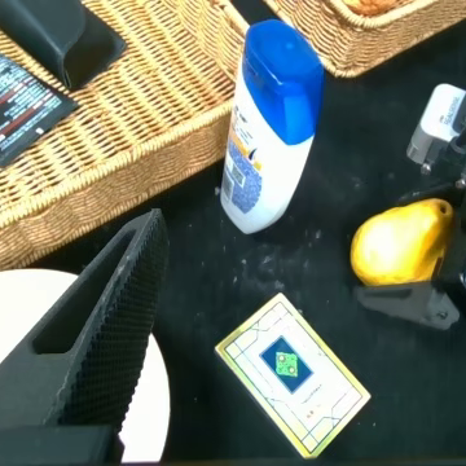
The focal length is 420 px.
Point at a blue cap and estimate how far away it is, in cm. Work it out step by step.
Pixel: (282, 64)
Opposite edges: (258, 23), (313, 133)
Size in the image = sqrt((313 - 258)**2 + (133 - 23)**2) = 123 px
True size ~ 6.0 cm
Depth = focal length * true size / size in the image = 420 * 6.0 / 123 = 20.5 cm
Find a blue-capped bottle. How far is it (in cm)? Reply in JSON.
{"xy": [278, 88], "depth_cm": 19.7}
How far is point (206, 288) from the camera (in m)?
0.313
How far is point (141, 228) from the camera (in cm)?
10.5
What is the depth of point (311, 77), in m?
0.199
